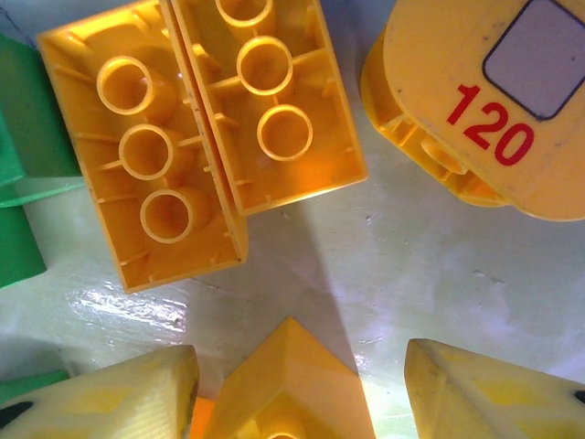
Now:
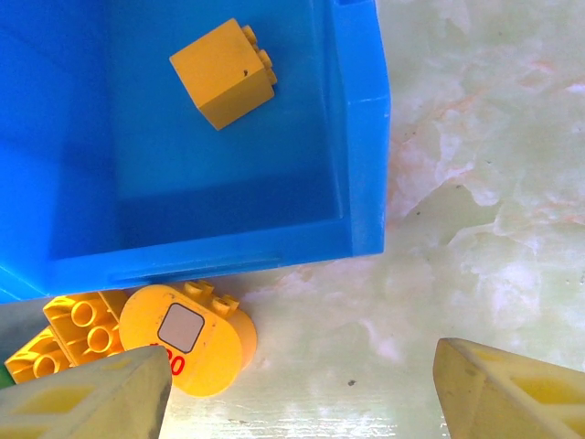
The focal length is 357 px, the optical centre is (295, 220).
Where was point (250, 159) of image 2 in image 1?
out of view
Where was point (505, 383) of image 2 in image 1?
on the gripper
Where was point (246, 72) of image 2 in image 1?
out of view
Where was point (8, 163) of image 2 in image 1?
out of view
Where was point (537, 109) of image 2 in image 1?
out of view
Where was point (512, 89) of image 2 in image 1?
out of view
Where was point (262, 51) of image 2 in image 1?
out of view
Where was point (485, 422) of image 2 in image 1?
on the gripper
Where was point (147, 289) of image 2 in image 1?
out of view
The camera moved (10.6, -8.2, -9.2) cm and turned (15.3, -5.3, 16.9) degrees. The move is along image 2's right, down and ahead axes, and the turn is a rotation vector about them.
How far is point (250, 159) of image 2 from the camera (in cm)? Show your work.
In image 1: out of view, so can't triangulate
Depth ≈ 20.0 cm
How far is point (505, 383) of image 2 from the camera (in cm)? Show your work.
In image 1: it moves with the camera, so can't triangulate
Depth ≈ 6.6 cm
